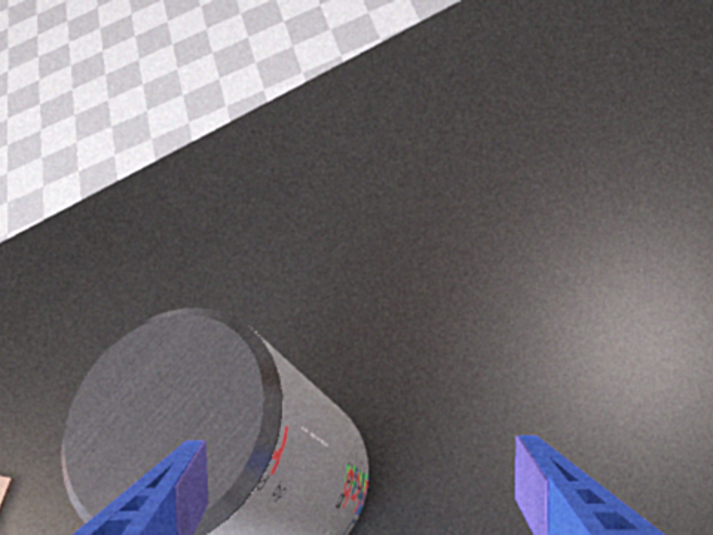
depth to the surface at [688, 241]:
11.3 inches.
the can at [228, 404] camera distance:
7.4 inches.
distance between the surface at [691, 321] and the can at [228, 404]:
7.8 inches.
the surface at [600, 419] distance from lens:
10.4 inches.
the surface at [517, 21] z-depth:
14.7 inches.
